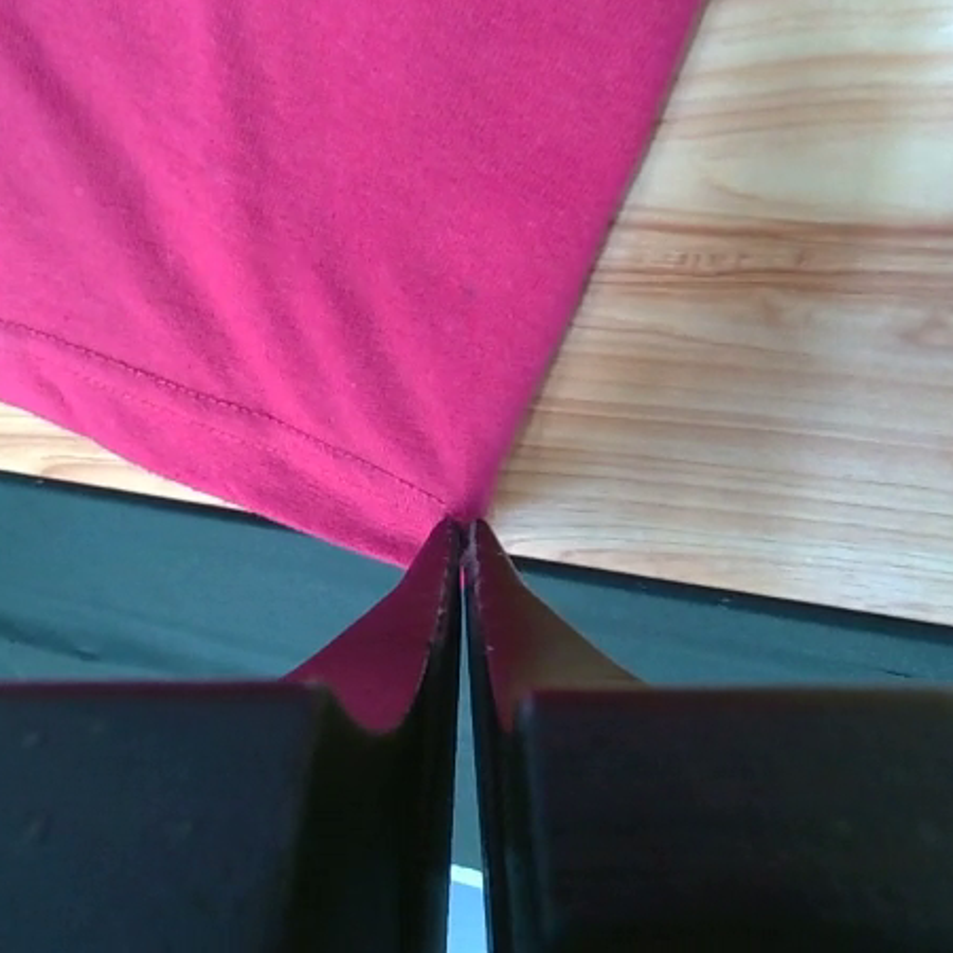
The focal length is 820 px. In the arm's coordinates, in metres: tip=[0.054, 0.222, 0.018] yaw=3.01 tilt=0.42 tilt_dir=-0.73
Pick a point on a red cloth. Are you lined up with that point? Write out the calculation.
Red cloth: at (253, 206)
Going straight down, the gripper lands at: (478, 528)
Gap right in the picture ~ -0.037 m
Gap up in the picture ~ 0.059 m
Picture right, in the arm's axes = (cos(yaw), sin(yaw)) = (cos(3.01), sin(3.01)) = (-0.991, 0.131)
Picture up, in the arm's axes = (-sin(yaw), cos(yaw)) = (-0.131, -0.991)
Move = gap right * picture right + gap up * picture up = -0.037 * (-0.991, 0.131) + 0.059 * (-0.131, -0.991) = (0.029, -0.063) m
Target = tip + move = (0.054, 0.222) + (0.029, -0.063) = (0.083, 0.159) m
Length of the move = sqrt(0.029**2 + (-0.063)**2) = 0.069 m
Lined up (within 0.02 m)? 0.069 >= 0.02, so no
